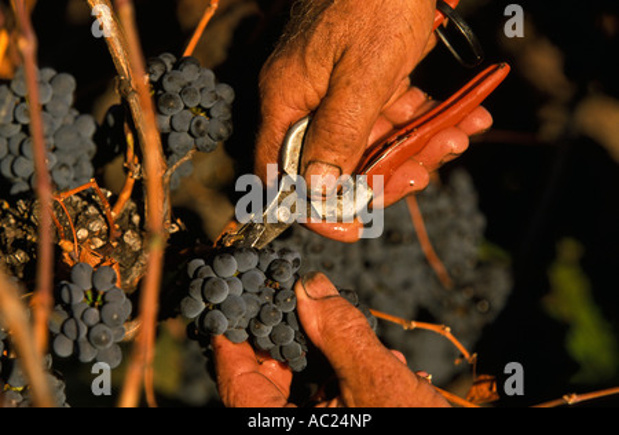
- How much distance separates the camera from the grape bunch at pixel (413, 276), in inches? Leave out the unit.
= 16.5
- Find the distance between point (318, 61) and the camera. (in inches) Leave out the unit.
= 13.0
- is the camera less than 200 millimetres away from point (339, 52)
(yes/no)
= no
